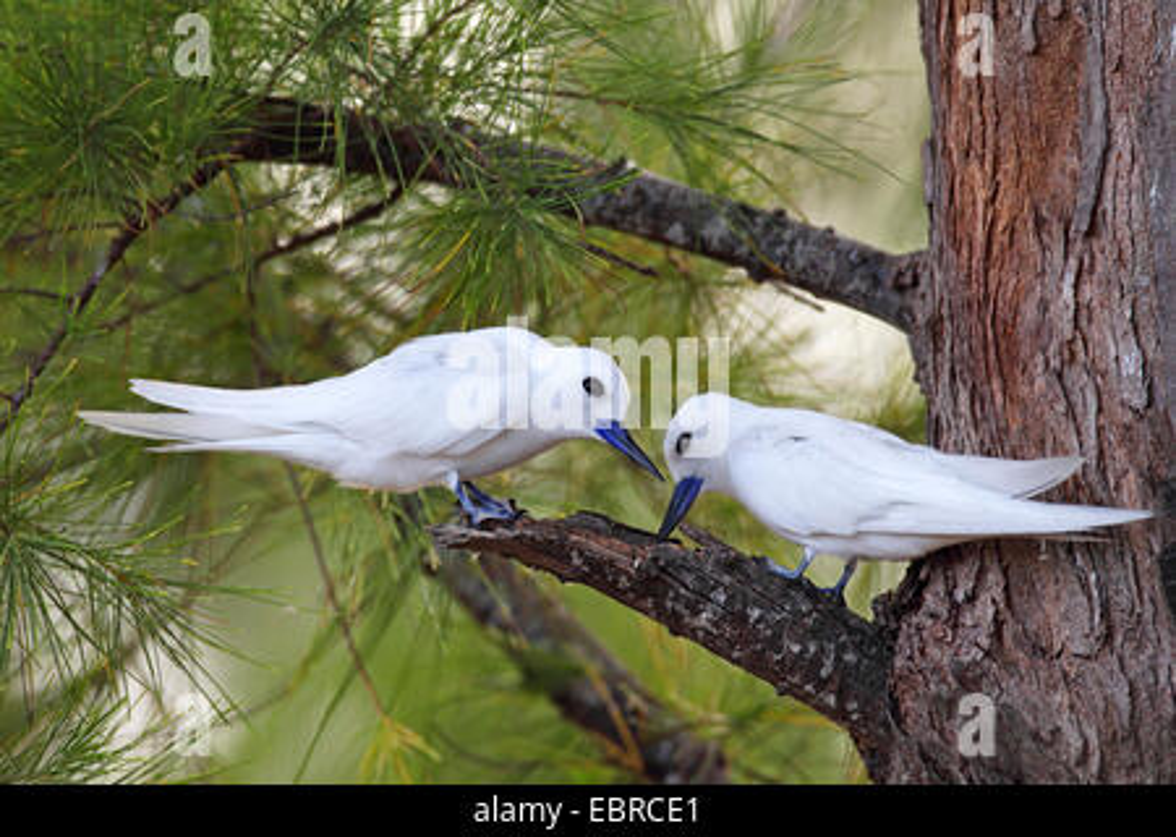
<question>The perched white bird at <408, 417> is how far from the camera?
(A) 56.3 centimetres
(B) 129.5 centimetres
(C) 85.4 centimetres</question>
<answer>(C) 85.4 centimetres</answer>
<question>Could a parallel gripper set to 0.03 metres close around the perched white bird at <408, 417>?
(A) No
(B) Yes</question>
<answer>(A) No</answer>
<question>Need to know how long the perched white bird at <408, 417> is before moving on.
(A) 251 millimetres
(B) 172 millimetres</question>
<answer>(A) 251 millimetres</answer>
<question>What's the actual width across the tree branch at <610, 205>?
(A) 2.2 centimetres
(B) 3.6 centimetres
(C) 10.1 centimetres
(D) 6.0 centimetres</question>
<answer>(B) 3.6 centimetres</answer>
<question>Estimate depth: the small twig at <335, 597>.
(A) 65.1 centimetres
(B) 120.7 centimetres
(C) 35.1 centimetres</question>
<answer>(B) 120.7 centimetres</answer>
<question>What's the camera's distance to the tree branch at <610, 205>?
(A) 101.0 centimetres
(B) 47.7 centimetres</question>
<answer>(A) 101.0 centimetres</answer>
